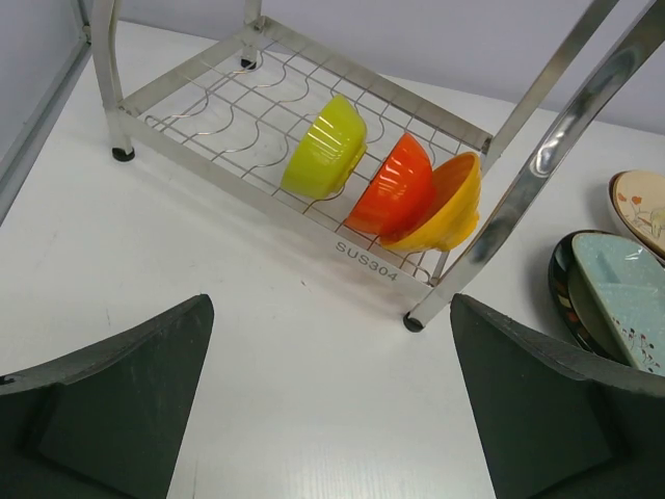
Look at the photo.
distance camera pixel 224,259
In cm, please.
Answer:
Maybe 42.3 centimetres.
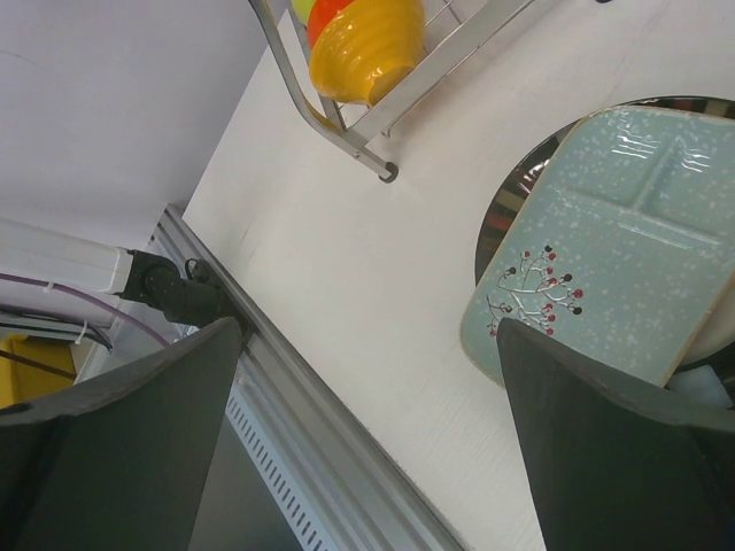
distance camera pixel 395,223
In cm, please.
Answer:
Maybe 49.3 centimetres.
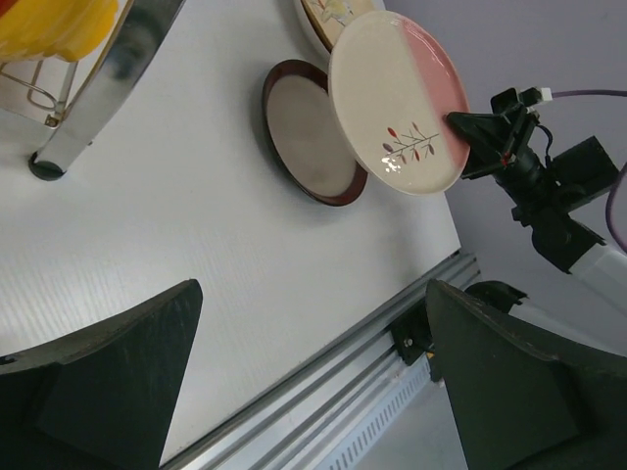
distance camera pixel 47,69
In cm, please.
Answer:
Maybe 29.4 centimetres.
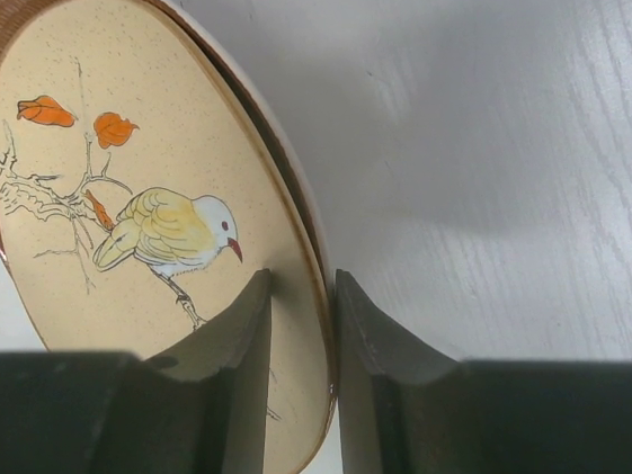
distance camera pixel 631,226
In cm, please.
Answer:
Maybe 14.4 centimetres.
